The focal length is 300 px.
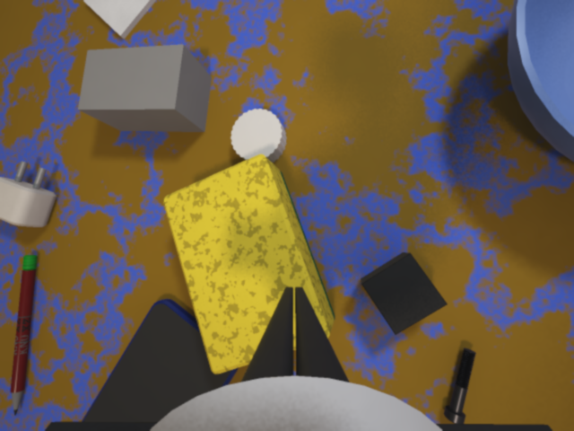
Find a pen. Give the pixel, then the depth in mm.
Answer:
(23,329), 220 mm

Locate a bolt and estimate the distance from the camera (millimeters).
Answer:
(460,388), 154 millimeters

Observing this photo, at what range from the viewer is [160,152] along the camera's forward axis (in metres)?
0.217

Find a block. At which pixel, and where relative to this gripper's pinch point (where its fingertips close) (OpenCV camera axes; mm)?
[402,292], offset (52, 6, 23)

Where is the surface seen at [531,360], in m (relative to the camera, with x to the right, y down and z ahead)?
(0.124, 0.073, 0.154)

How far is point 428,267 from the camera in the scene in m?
0.170

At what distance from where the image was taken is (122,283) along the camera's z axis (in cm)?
21.3

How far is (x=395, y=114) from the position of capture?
183 mm

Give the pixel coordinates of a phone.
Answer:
(158, 369)

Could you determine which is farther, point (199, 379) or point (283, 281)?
point (199, 379)

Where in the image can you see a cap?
(258, 135)

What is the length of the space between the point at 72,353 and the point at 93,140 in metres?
0.155

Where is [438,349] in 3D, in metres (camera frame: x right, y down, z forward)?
(0.081, 0.072, 0.164)

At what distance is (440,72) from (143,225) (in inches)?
8.44

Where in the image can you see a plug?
(25,199)

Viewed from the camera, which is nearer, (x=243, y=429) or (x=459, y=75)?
(x=243, y=429)

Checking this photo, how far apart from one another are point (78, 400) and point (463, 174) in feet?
0.948

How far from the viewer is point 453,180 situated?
17.2 centimetres

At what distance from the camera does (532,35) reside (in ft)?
0.509

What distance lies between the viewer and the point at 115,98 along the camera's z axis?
0.187m

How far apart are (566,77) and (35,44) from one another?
1.240ft

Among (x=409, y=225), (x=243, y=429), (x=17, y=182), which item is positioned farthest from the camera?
(x=17, y=182)

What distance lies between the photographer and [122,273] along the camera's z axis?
214 millimetres
